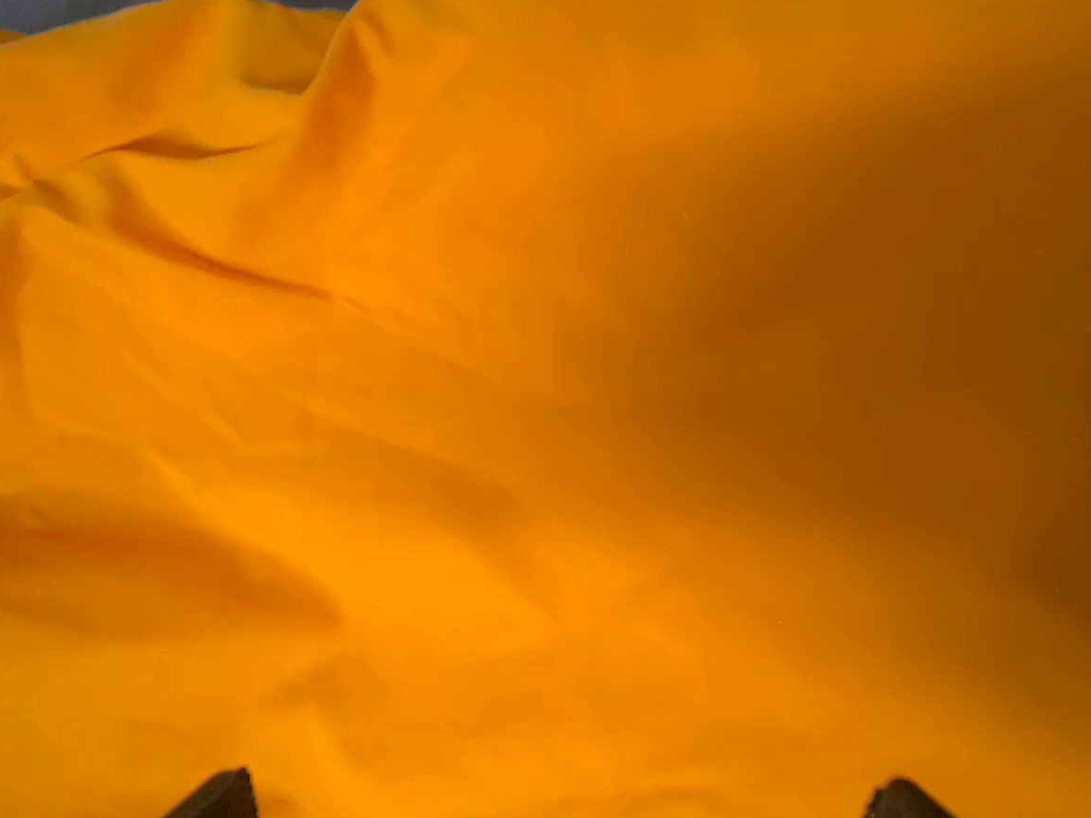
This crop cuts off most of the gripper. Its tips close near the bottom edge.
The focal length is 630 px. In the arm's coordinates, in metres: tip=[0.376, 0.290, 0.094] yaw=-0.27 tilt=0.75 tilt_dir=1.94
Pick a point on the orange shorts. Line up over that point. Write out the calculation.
Orange shorts: at (482, 371)
Going straight down, the gripper lands at: (691, 693)
Error right in the image ~ -0.053 m
Error up in the image ~ 0.078 m
Image right, in the arm's axes = (cos(yaw), sin(yaw)) = (cos(-0.27), sin(-0.27)) = (0.964, -0.267)
Image up, in the arm's axes = (-sin(yaw), cos(yaw)) = (0.267, 0.964)
Move = error right * image right + error up * image up = -0.053 * (0.964, -0.267) + 0.078 * (0.267, 0.964) = (-0.030, 0.089) m
Target = tip + move = (0.376, 0.290) + (-0.030, 0.089) = (0.346, 0.379) m
Length of the move = sqrt((-0.030)**2 + 0.089**2) = 0.094 m
Already lined up (within 0.02 m)? 0.094 >= 0.02, so no
